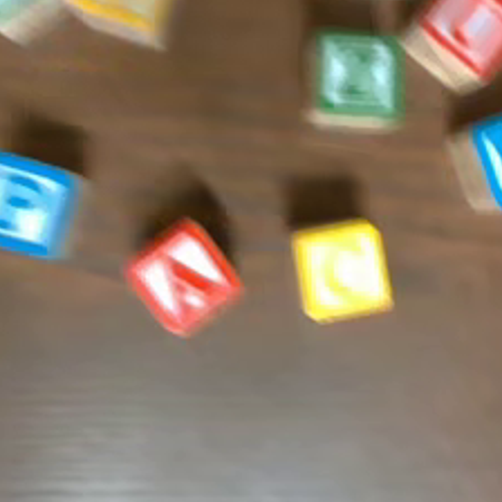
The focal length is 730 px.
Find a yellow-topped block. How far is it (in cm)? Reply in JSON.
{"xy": [346, 287], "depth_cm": 26.0}
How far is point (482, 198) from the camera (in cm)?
27.7
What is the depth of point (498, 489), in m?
0.296
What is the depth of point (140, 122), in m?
0.282
